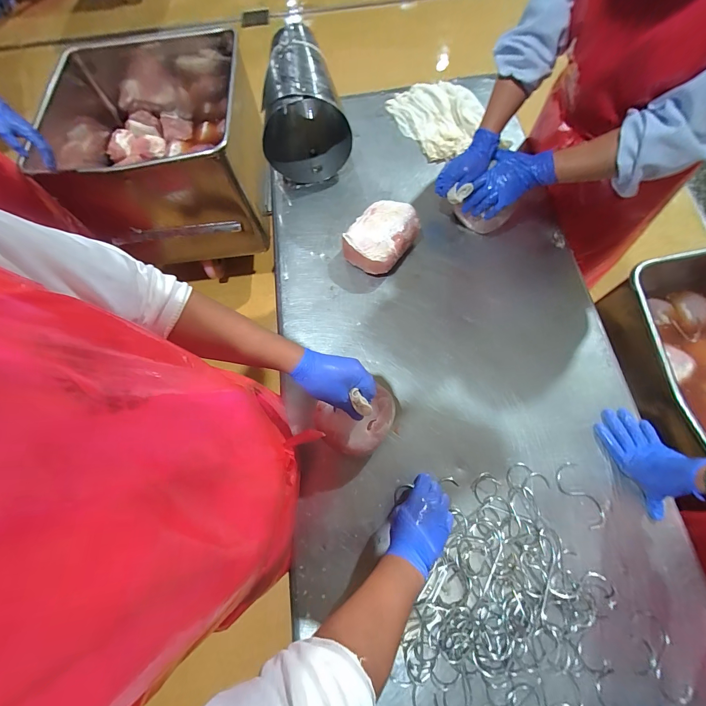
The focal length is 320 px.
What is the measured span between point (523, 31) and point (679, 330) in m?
0.919

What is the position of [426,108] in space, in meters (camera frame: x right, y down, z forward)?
(0.207, -0.689, 0.913)

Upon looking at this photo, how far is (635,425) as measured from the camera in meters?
0.621

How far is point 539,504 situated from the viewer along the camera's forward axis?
0.590 m

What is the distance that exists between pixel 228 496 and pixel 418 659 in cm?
48.1

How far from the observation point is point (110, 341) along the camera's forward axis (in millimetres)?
225

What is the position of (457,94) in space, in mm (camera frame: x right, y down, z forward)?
(285, -707, 887)

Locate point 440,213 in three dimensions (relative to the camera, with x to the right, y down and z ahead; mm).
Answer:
(215, -343, 799)

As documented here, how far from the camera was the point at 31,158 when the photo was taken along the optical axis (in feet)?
3.024

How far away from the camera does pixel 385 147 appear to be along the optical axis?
0.919 m

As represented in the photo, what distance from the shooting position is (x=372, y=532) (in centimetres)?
59.2

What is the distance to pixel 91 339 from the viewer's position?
212 millimetres

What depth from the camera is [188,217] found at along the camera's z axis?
1.410 metres

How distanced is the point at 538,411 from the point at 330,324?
461 millimetres

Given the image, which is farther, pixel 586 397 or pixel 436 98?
pixel 436 98

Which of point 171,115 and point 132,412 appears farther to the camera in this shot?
point 171,115

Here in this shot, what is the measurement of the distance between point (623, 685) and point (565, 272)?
0.754 metres

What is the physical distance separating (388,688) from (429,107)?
1.321 meters

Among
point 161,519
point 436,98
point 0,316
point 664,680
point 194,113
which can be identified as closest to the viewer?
point 0,316

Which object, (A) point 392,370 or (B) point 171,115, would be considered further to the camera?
(B) point 171,115

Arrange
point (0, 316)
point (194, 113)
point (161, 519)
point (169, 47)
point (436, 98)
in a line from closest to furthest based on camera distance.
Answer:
point (0, 316) < point (161, 519) < point (436, 98) < point (169, 47) < point (194, 113)

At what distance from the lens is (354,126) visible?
0.976 m

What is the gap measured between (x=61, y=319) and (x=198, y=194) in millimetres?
1335
